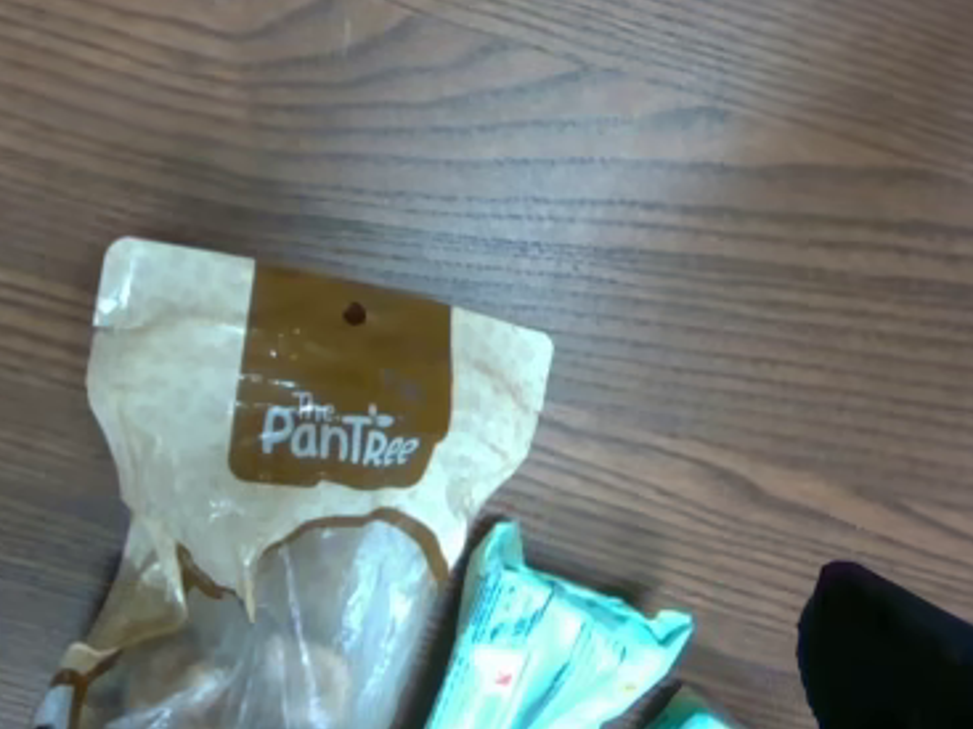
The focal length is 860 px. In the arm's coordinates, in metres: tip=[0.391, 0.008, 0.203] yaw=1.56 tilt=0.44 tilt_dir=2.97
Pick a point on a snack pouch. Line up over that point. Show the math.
Snack pouch: pixel (316, 404)
Going straight down, the gripper lands at: (344, 401)
Gap right in the image ≈ -0.008 m
Gap up in the image ≈ -0.001 m
Image right, in the arm's axes = (cos(yaw), sin(yaw)) = (cos(1.56), sin(1.56)) = (0.011, 1.000)
Image up, in the arm's axes = (-sin(yaw), cos(yaw)) = (-1.000, 0.011)
Move = gap right × image right + gap up × image up = -0.008 × (0.011, 1.000) + (-0.001) × (-1.000, 0.011) = (0.001, -0.008) m
Target = tip + move = (0.391, 0.008) + (0.001, -0.008) = (0.392, 0.000) m
Distance to move = √(0.001² + (-0.008)²) = 0.008 m
Lined up before the move (within 0.02 m)? 0.008 < 0.02, so yes
